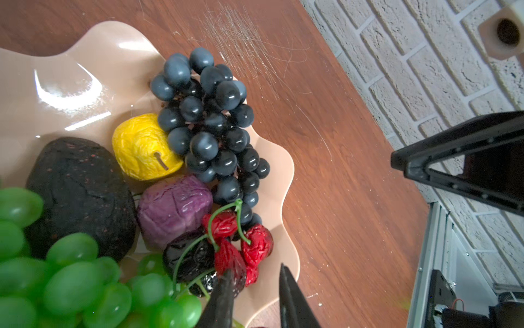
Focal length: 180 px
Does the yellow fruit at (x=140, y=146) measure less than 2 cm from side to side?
No
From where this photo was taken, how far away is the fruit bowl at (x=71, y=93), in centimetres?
About 14.0 cm
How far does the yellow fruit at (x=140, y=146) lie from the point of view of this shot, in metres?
About 0.131 m
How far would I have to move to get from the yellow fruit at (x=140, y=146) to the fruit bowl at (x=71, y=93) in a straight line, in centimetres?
About 7.0 cm
